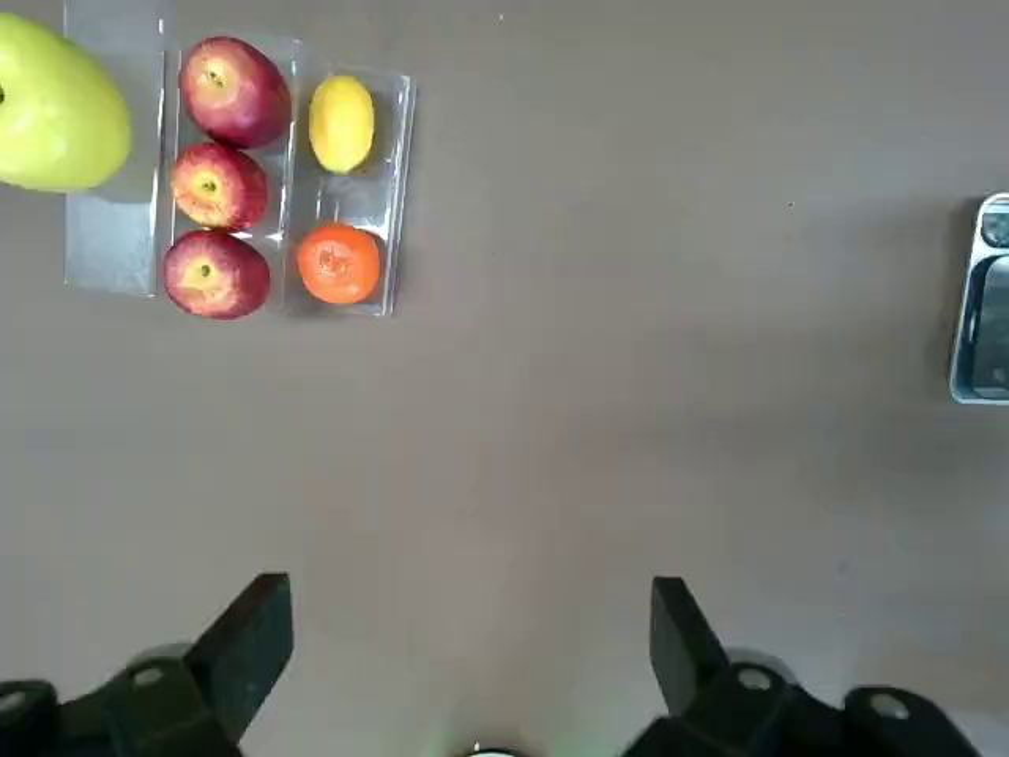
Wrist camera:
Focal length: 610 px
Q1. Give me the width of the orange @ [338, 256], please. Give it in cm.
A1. ~7.4 centimetres

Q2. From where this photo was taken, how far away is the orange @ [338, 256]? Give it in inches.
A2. ~21.9 inches

